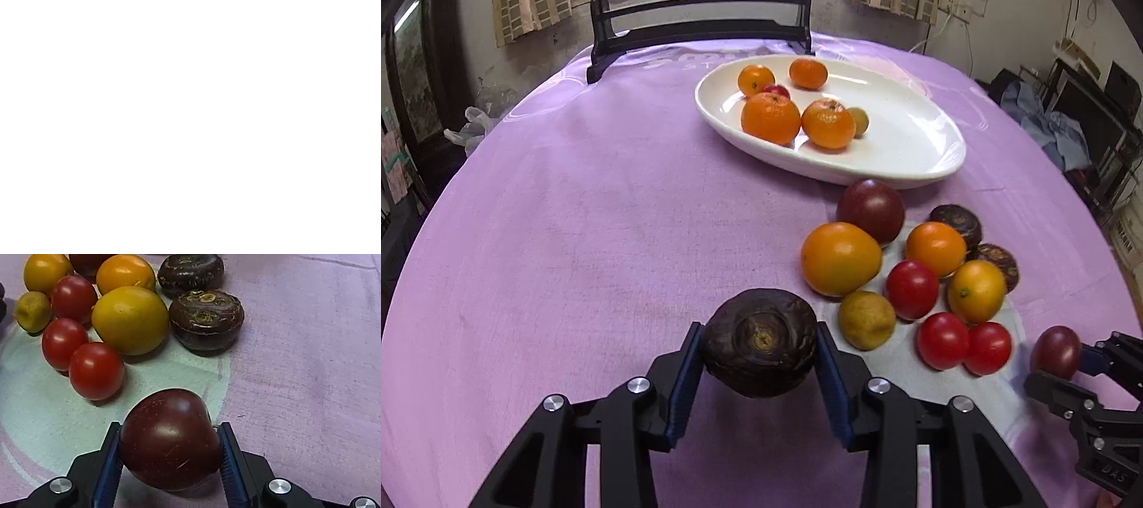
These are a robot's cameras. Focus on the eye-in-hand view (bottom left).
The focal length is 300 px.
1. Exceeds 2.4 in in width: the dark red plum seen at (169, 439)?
No.
